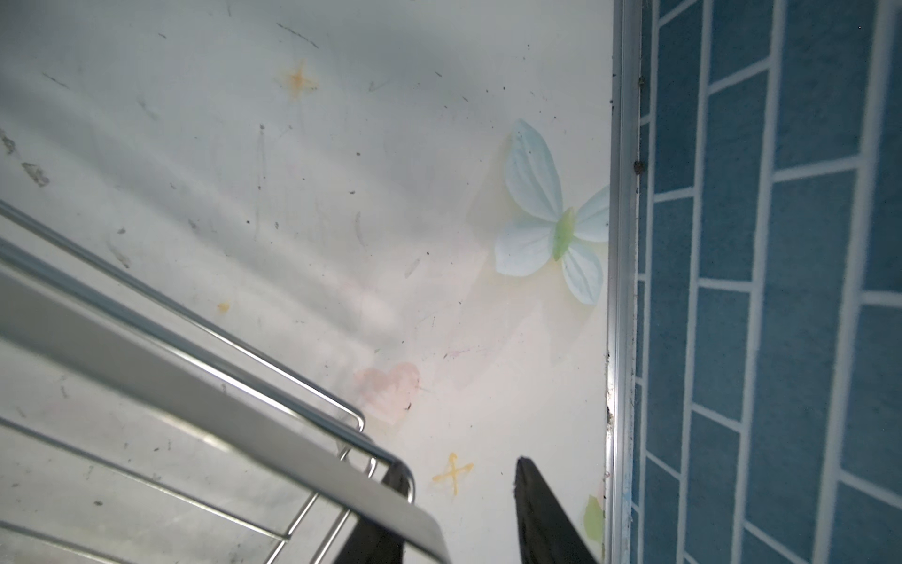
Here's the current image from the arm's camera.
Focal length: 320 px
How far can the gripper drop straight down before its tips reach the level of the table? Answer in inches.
3.5 inches

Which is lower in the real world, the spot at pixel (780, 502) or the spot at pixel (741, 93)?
the spot at pixel (741, 93)

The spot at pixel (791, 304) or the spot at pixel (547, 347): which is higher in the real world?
the spot at pixel (791, 304)

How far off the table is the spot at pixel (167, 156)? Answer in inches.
0.0 inches

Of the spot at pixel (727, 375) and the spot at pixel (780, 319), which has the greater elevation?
the spot at pixel (780, 319)

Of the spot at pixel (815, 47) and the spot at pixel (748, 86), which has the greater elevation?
the spot at pixel (815, 47)

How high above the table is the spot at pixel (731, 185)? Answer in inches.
1.1 inches

